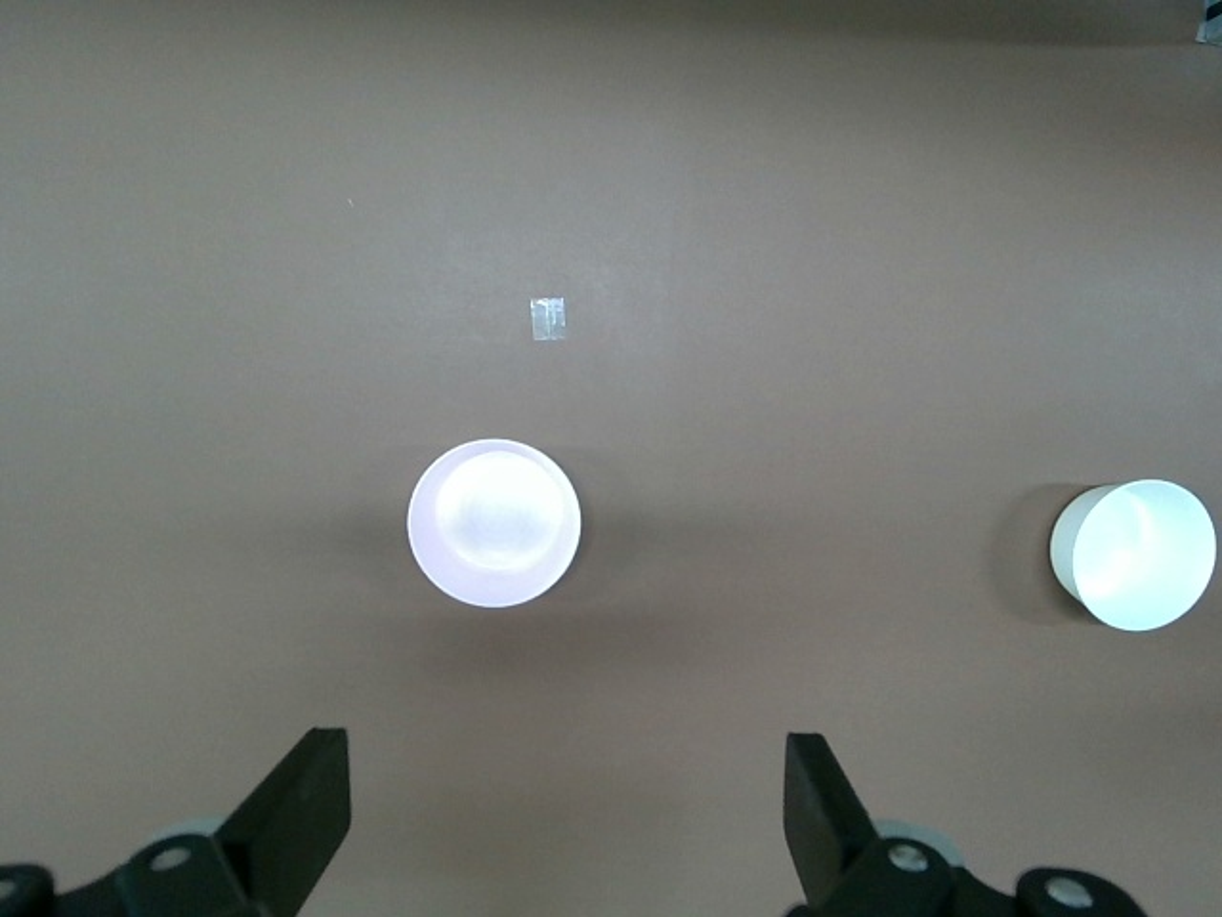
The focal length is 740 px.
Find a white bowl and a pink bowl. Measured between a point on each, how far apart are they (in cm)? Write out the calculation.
White bowl: pixel (1135, 554), depth ≈ 60.8 cm
Pink bowl: pixel (495, 522), depth ≈ 55.8 cm
Gap in the image plane ≈ 52.2 cm
Depth gap = 60.8 - 55.8 = 5.0 cm
Distance = √(gap in the image plane² + depth gap²) = √(52.2² + 5.0²) = 52.4 cm
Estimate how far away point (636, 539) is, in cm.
57.1
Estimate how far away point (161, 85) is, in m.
0.50
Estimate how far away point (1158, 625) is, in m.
0.58
